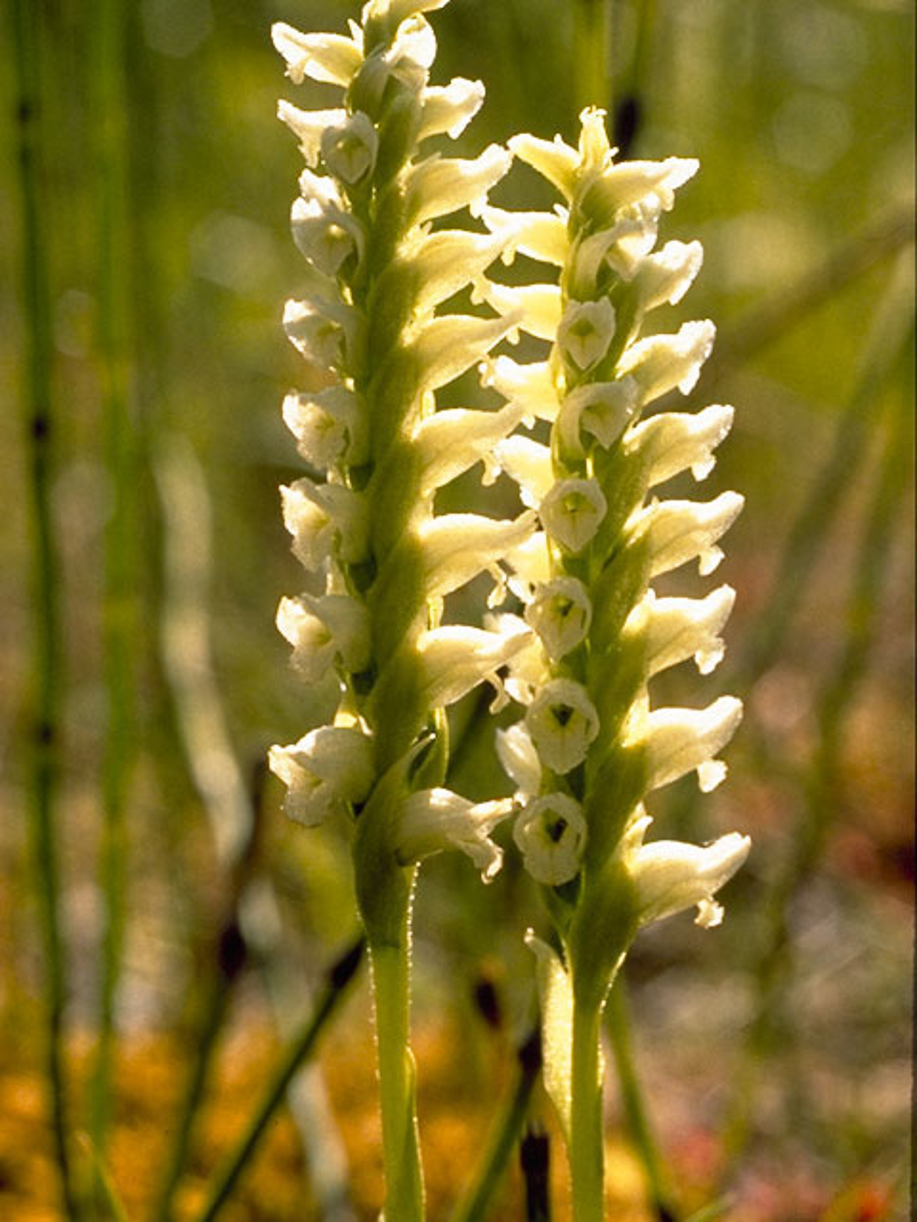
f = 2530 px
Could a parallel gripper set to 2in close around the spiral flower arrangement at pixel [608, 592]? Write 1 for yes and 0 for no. 1
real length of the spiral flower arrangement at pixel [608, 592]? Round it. approximately 4in
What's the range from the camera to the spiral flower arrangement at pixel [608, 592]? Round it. approximately 8in
